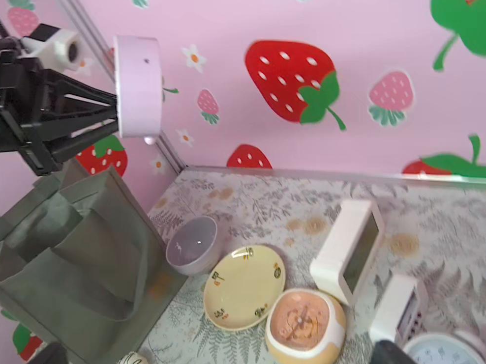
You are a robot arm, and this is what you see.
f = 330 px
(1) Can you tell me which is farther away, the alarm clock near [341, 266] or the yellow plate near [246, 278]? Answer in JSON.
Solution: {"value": "yellow plate"}
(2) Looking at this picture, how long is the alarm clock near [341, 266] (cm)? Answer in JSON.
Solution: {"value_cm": 14.3}
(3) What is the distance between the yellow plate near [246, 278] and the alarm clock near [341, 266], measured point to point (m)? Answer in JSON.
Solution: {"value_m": 0.196}
